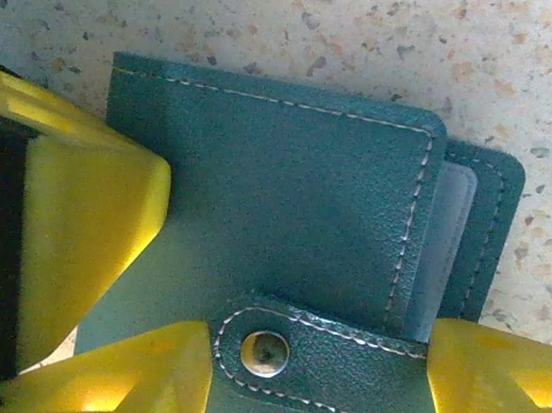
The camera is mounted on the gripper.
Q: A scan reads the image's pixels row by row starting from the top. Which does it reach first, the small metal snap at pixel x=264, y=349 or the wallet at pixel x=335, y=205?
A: The wallet
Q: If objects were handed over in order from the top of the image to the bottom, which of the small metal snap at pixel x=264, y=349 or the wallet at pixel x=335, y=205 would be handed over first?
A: The wallet
